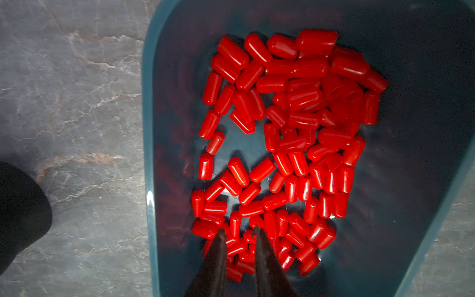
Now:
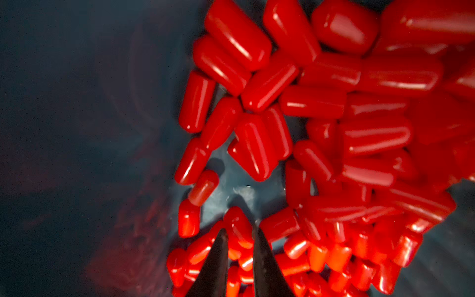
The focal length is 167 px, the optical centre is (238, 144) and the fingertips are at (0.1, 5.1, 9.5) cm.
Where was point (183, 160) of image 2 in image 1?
[204, 122]
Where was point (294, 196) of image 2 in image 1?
[269, 143]
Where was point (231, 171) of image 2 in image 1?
[231, 133]
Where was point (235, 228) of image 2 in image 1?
[234, 170]
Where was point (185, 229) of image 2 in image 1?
[204, 172]
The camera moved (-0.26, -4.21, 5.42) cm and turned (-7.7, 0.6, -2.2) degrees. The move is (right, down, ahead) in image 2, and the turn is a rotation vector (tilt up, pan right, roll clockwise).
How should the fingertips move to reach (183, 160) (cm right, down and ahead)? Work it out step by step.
In image 1: (204, 122)
Lens distortion: small
With the camera's turn undone = (204, 122) rotated by (7.7, -0.6, 2.2) degrees = (203, 97)
Shift in y = 97 − 160 = -63 px
Pixels from centre = 97 − 144 = -47 px
Depth = (focal length × move down − pixels from centre × move ahead) ÷ shift = (167 × (-4.21) − (-47) × 5.42) ÷ (-63) = (-703.07 − (-254.74)) ÷ (-63) = -448.33 ÷ (-63) = 7.1 cm
Right of the camera = (x − centre x) × depth ÷ focal length = (183 − 238) × 7.1 ÷ 167 = -2.3 cm
Down from the camera = (y − centre y) × depth ÷ focal length = (160 − 144) × 7.1 ÷ 167 = 0.7 cm
Offset = (right, down, depth) − fingertips = (-2.3, 0.7, 7.1) − (0.1, 5.1, 9.5) = (-2.4, -4.4, -2.4) cm
Between the fingers? no
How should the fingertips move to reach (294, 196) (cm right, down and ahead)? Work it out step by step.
In image 1: (269, 143)
Lens distortion: small
With the camera's turn undone = (269, 143) rotated by (7.7, -0.6, 2.2) degrees = (268, 122)
Shift in y = 122 − 196 = -74 px
Pixels from centre = 122 − 144 = -22 px
Depth = (focal length × move down − pixels from centre × move ahead) ÷ shift = (167 × (-4.21) − (-22) × 5.42) ÷ (-74) = (-703.07 − (-119.24)) ÷ (-74) = -583.83 ÷ (-74) = 7.9 cm
Right of the camera ≈ 2.6 cm
Down from the camera ≈ 2.3 cm
Offset = (right, down, depth) − fingertips = (2.6, 2.3, 7.9) − (0.1, 5.1, 9.5) = (2.5, -2.8, -1.6) cm
Between the fingers? no
